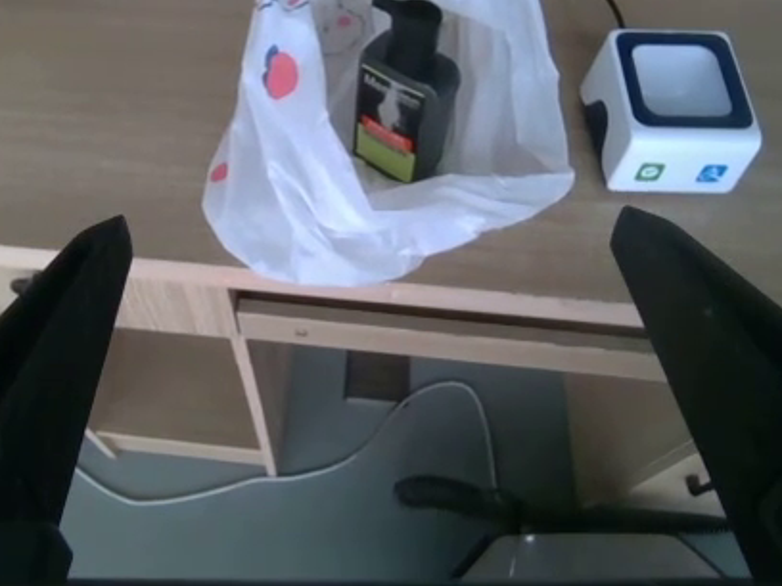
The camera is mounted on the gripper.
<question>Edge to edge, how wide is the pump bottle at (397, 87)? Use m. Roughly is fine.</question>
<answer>Somewhere near 0.07 m.</answer>
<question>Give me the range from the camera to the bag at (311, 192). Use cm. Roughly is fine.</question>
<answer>That's 37 cm.</answer>
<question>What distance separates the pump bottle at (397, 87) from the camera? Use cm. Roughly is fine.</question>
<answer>I'd estimate 42 cm.</answer>
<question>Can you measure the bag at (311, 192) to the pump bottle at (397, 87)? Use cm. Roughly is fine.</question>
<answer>approx 11 cm</answer>
